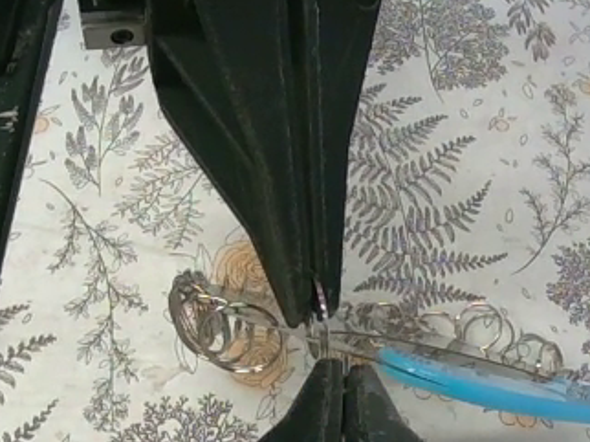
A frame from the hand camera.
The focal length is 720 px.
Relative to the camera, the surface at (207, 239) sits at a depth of 337 mm.
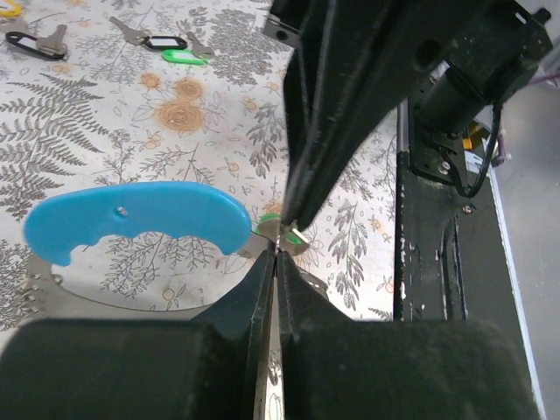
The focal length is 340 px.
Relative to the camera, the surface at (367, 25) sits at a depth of 107 mm.
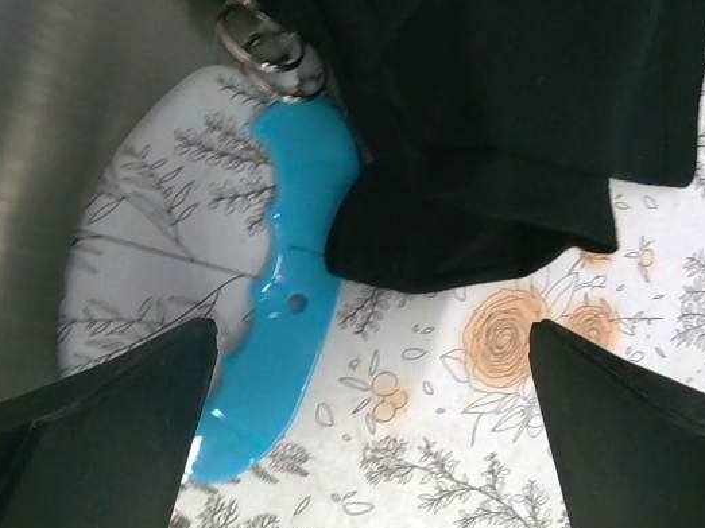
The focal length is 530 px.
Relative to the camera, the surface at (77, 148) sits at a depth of 132 mm.
